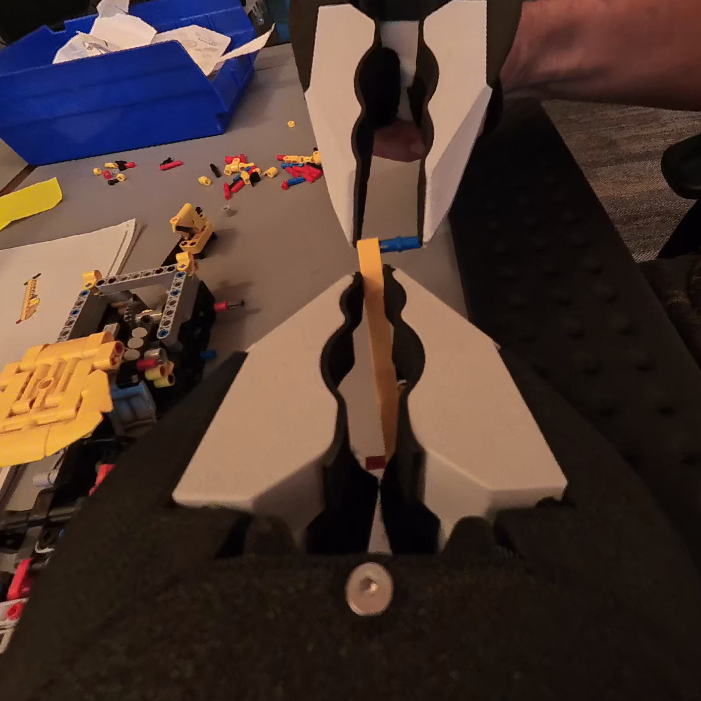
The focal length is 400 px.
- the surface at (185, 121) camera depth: 45.1 cm
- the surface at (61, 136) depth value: 47.7 cm
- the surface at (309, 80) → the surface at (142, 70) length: 37.0 cm
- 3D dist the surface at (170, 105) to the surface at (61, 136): 14.9 cm
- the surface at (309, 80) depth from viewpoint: 14.9 cm
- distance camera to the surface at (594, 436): 7.3 cm
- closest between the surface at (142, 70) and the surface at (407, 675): the surface at (407, 675)
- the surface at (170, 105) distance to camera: 43.4 cm
